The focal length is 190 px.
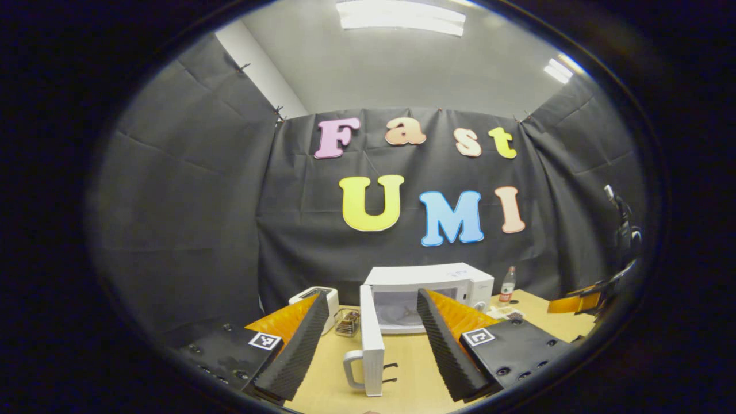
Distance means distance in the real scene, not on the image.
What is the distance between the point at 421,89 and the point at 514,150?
1.75 meters

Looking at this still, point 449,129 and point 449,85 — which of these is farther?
point 449,85

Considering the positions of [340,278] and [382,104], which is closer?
[340,278]

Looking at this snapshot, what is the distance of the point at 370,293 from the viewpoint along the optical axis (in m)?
0.47

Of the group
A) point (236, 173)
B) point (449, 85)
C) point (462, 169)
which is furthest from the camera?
point (449, 85)

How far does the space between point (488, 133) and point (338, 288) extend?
1506mm

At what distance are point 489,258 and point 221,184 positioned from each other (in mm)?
1490

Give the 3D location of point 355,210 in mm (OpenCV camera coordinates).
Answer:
(-71, 9, 950)

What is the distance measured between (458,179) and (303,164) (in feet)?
3.06

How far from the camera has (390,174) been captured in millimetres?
1001

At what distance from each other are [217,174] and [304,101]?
7.827 ft

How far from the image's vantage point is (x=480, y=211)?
90.2 cm

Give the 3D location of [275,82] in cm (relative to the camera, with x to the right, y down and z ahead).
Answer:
(-120.9, -184.9, 157.4)

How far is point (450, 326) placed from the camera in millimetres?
79

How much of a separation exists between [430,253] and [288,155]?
1.09 meters

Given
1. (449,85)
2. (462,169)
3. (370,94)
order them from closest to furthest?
1. (462,169)
2. (449,85)
3. (370,94)

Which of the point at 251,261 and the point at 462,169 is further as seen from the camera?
the point at 462,169

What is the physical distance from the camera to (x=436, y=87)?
73.01 inches

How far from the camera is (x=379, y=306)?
53.5 cm

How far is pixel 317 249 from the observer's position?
2.983ft

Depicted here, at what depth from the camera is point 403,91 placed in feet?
6.74

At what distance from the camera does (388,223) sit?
92.3 cm

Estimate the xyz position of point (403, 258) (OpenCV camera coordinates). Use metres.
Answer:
(0.174, 0.285, 0.893)
